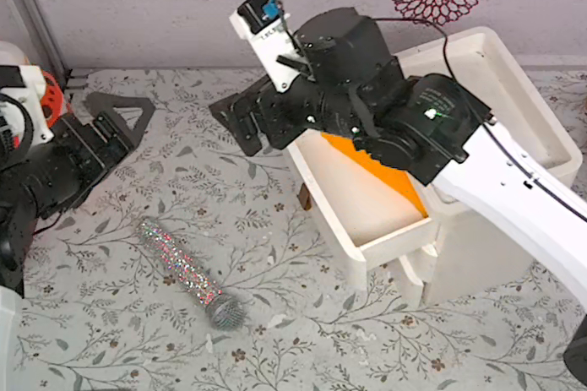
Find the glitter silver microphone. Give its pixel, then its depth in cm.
(227, 313), 87.5 cm
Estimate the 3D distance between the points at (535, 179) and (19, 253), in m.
0.40
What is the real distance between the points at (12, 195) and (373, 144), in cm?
31.7
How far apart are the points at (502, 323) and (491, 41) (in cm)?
40.8
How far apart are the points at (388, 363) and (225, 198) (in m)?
0.38
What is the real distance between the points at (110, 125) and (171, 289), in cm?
43.8
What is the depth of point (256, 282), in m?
0.96
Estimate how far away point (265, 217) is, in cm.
103.2
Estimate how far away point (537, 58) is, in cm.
128.4
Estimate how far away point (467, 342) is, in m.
0.90
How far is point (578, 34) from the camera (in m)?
1.24
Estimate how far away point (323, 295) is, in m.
0.94
